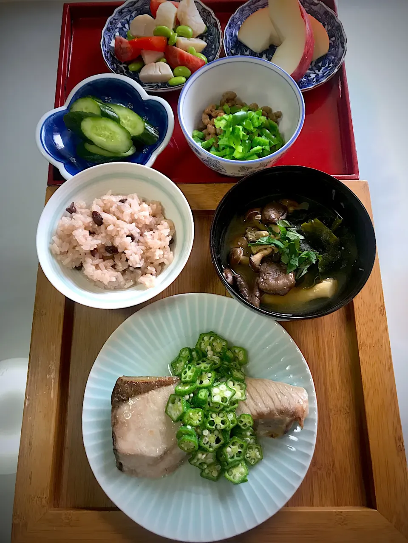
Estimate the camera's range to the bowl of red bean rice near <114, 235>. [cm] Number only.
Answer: 41.5
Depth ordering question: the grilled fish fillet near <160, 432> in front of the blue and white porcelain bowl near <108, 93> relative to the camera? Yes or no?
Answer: Yes.
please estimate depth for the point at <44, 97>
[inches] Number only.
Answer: 24.5
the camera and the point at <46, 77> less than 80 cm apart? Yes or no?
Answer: Yes.
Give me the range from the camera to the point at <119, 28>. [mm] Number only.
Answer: 507
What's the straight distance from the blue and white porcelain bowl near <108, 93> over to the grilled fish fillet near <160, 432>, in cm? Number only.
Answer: 28.6
